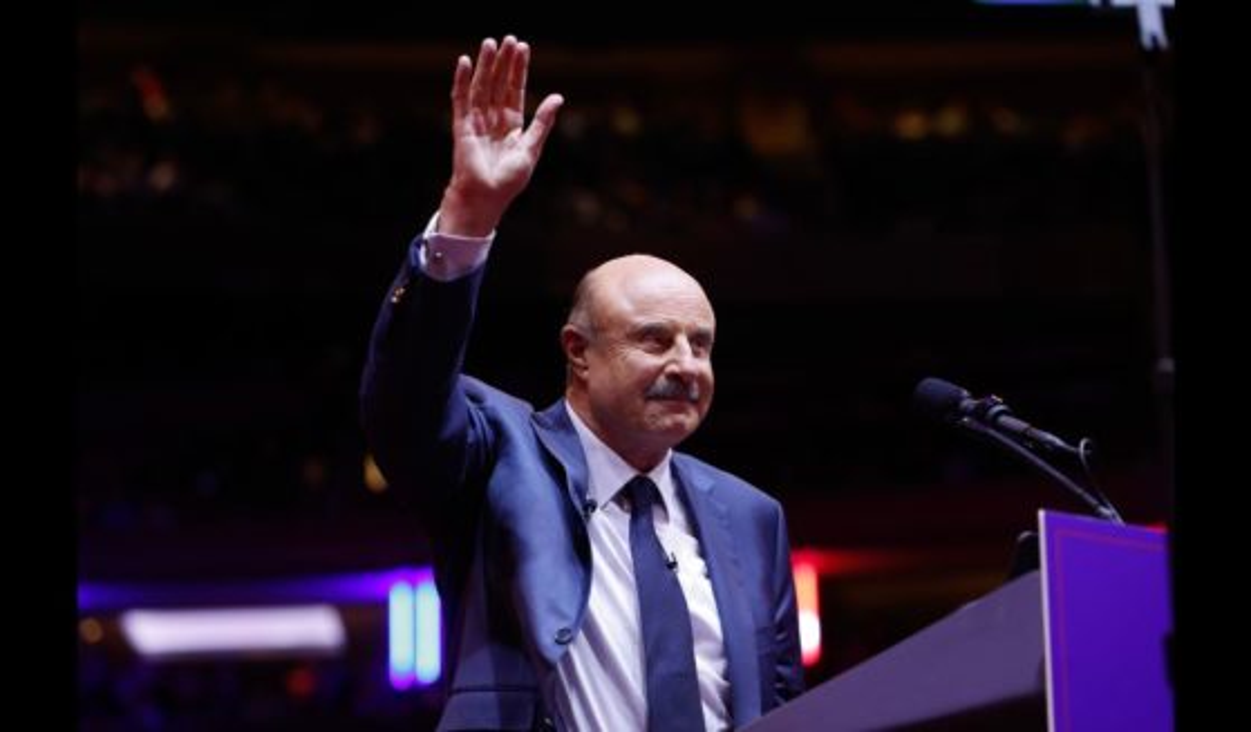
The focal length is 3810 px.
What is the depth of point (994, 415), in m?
4.422
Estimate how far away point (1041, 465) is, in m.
4.219
